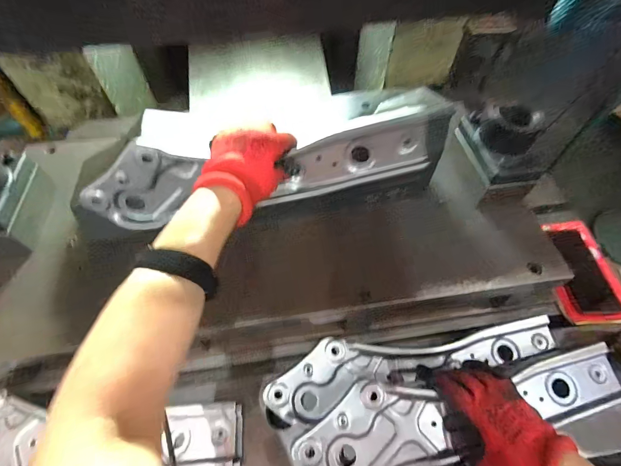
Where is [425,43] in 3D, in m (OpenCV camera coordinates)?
(0.288, -0.474, 0.819)

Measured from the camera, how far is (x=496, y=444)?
0.36m

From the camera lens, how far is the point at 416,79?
0.88m

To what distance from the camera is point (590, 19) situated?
21.95 inches

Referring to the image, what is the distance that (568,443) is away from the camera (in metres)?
0.35

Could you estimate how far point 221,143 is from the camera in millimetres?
347

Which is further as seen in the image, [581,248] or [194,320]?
[581,248]

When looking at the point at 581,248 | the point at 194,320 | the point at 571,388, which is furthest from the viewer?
the point at 581,248

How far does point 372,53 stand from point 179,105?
691mm

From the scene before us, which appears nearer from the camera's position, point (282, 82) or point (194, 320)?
point (194, 320)

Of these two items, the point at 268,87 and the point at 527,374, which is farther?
the point at 268,87

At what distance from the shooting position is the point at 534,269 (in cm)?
46.2

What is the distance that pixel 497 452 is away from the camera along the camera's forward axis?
35.5cm

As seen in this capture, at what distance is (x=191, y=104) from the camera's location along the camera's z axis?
1.03 meters

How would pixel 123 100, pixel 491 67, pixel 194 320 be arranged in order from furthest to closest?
pixel 123 100 > pixel 491 67 > pixel 194 320

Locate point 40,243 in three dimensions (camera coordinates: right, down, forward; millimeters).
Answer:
(-406, 16, 492)

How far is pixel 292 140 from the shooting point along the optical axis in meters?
0.38

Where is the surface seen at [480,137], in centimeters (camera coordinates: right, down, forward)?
(25.6, -14.4, 49.4)

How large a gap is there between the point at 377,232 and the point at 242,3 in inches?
40.69

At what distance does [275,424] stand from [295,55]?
3.602 ft

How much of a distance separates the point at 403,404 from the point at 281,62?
1.09 meters

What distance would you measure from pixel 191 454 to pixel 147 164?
0.38 metres

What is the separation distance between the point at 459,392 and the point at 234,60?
3.770 ft
